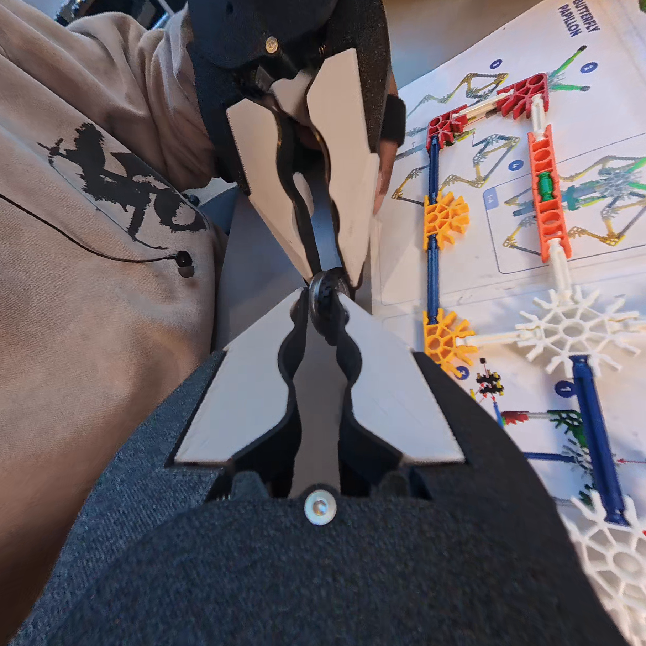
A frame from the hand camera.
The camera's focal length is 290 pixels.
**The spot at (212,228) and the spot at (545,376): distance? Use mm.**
306mm.

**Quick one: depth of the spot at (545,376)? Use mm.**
121mm.

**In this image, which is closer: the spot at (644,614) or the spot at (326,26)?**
The spot at (644,614).

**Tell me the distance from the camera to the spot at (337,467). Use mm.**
155mm.

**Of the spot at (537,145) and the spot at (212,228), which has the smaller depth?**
The spot at (537,145).

